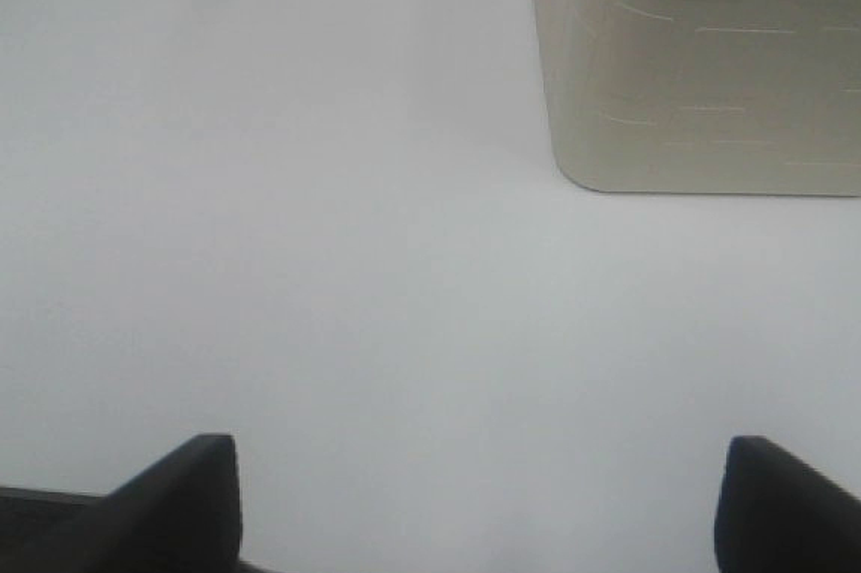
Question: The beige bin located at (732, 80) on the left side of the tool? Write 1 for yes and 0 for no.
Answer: 0

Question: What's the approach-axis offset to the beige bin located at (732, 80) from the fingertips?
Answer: 28.0 centimeters

